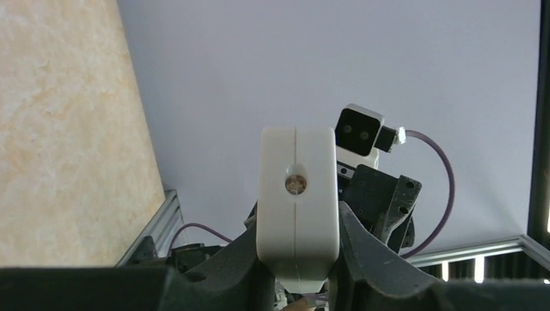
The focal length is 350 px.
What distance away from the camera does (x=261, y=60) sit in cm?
81.3

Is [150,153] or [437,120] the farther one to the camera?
[437,120]

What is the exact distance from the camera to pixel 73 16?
560 mm

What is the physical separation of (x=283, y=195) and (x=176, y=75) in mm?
791

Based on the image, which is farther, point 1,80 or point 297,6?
point 297,6

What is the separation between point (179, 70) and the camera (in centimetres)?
81.9

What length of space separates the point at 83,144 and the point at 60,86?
0.277 feet

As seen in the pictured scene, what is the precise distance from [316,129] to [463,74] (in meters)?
0.87

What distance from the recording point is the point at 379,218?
11.21 inches

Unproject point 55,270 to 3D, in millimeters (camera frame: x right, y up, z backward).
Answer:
(-21, -11, -35)

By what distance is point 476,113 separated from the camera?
84.5cm

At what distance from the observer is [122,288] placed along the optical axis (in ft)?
0.11

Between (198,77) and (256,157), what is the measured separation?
0.23m

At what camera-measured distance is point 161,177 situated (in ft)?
2.92

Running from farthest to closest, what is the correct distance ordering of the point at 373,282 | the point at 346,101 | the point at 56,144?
the point at 346,101 → the point at 56,144 → the point at 373,282

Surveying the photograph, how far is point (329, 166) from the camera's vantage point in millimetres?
90

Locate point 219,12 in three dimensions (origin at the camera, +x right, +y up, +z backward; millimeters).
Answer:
(-119, 311, -787)

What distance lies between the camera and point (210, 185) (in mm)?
897

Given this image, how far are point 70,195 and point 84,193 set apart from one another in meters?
0.04

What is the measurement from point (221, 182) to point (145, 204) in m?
0.22

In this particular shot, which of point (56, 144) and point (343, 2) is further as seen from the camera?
point (343, 2)

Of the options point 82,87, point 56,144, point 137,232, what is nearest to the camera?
point 56,144

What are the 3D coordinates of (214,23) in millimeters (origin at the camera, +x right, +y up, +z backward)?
(-131, 290, -792)
